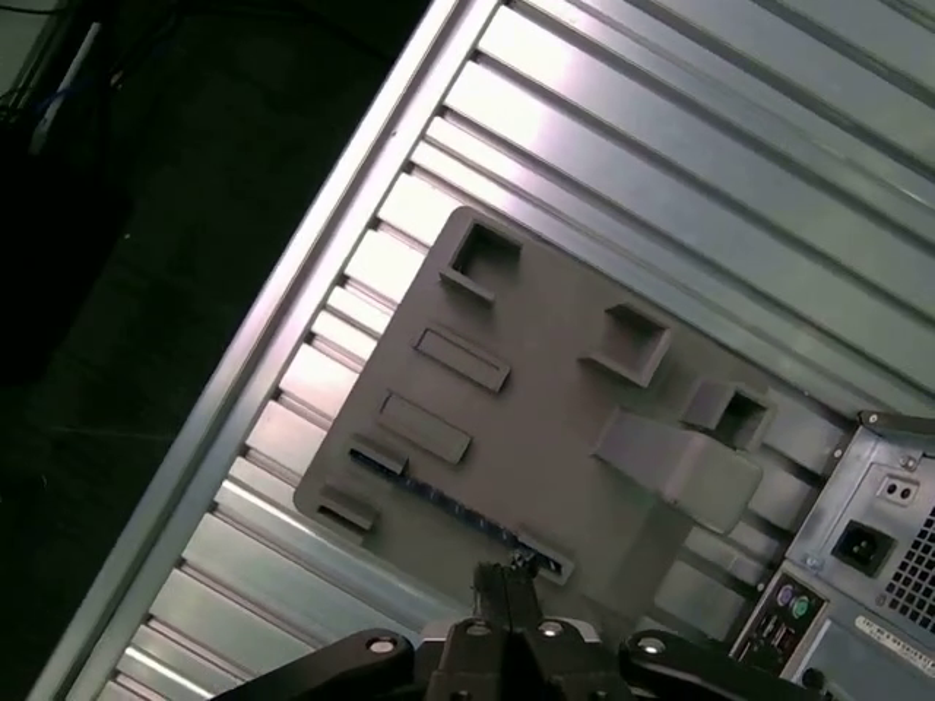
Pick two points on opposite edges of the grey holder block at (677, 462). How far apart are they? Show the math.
Real span ≈ 2.7 cm
Edge pixels: (659, 495), (695, 432)
Span in pixels = √((695 - 659)² + (495 - 432)²) = 73 px
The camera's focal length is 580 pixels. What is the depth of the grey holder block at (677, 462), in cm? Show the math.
Depth = focal length × real span / span in pixels = 580 × 2.7 / 73 = 21.5 cm
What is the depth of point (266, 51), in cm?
113.9
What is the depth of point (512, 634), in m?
0.117
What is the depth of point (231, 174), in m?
1.140
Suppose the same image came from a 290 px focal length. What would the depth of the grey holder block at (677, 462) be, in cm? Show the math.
Depth = focal length × real span / span in pixels = 290 × 2.7 / 73 = 10.7 cm
